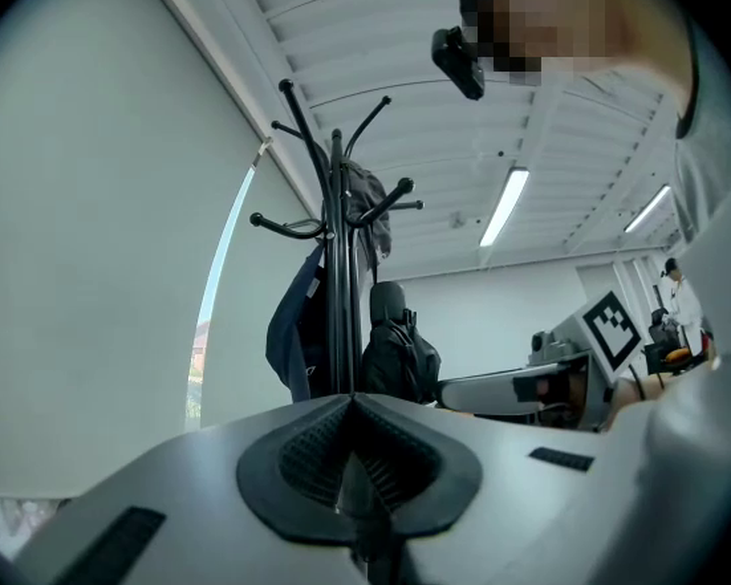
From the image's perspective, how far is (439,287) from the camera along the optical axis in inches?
129.96

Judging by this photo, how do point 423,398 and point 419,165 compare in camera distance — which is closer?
point 423,398

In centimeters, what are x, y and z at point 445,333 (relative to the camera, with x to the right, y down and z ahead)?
(124.5, 63.2, 298.8)

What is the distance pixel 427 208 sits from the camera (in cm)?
224.6

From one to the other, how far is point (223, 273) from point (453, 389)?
3.018 ft

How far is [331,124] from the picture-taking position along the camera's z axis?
131.0 centimetres

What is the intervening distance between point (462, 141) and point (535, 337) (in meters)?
2.025

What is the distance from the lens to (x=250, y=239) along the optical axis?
943 mm

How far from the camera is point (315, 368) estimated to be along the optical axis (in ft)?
0.737

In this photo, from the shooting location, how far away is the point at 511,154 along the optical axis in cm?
153.1

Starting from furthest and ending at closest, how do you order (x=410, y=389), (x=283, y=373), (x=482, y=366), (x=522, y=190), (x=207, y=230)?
(x=482, y=366)
(x=522, y=190)
(x=207, y=230)
(x=283, y=373)
(x=410, y=389)

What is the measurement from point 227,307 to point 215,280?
4.87 inches

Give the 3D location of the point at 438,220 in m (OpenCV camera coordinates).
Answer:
(0.936, -0.918, 2.440)

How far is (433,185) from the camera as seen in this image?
1.930 m

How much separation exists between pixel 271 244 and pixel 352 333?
109.8 centimetres

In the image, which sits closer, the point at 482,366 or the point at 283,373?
the point at 283,373

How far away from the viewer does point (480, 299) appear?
306.2cm

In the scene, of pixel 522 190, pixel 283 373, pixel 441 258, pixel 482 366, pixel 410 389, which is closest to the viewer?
pixel 410 389

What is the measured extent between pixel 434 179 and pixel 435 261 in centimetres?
164.4

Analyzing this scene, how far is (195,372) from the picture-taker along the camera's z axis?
53.7 centimetres

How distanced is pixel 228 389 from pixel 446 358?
9.429 ft

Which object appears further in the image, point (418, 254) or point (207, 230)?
point (418, 254)

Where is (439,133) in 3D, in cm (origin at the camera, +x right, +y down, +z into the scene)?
(64.5, -135.3, 141.8)
